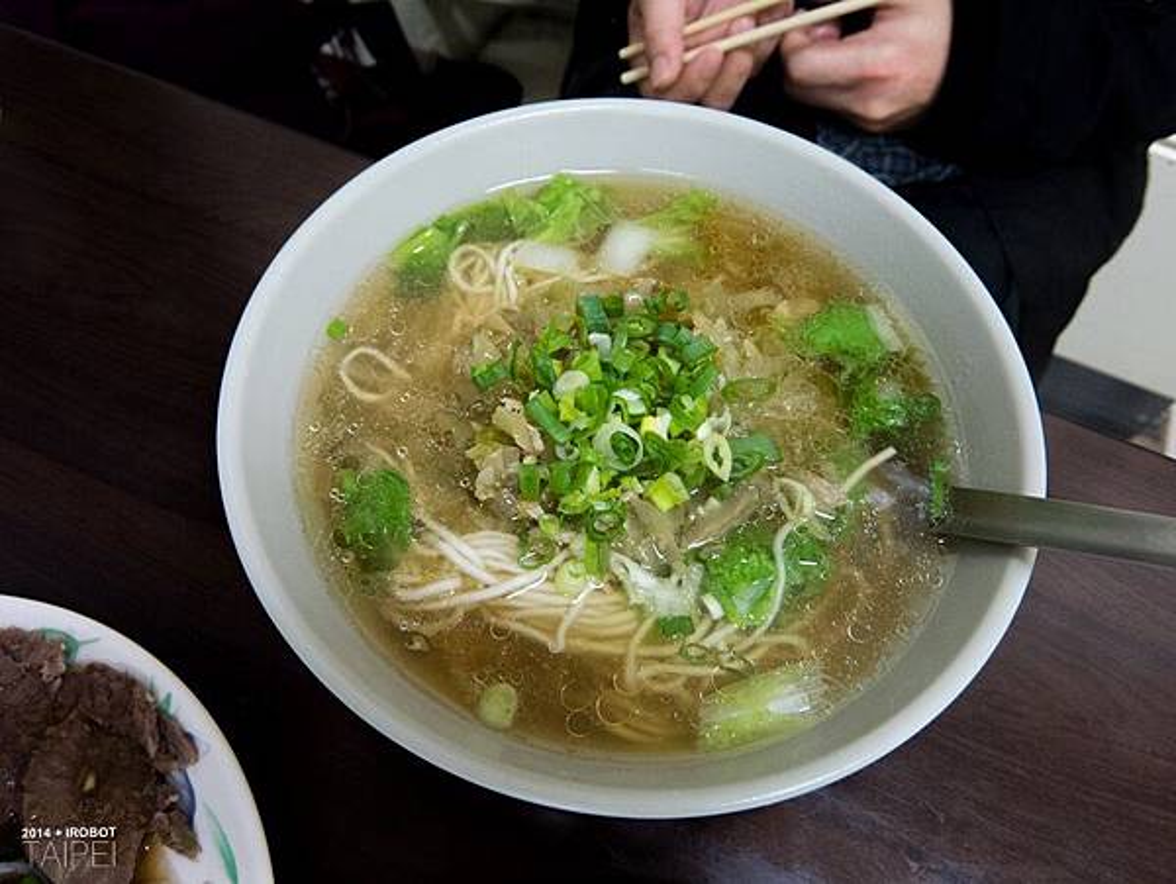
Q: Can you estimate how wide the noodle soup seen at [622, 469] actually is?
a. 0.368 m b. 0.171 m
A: b. 0.171 m
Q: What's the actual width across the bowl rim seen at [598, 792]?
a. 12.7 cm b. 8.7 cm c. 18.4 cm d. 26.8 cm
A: c. 18.4 cm
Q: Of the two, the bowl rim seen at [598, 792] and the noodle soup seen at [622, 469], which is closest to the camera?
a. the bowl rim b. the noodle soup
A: a. the bowl rim
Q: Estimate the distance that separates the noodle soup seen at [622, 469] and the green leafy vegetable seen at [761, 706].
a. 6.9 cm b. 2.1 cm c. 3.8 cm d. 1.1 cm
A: a. 6.9 cm
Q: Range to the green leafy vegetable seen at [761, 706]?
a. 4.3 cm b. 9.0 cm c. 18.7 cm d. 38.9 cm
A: d. 38.9 cm
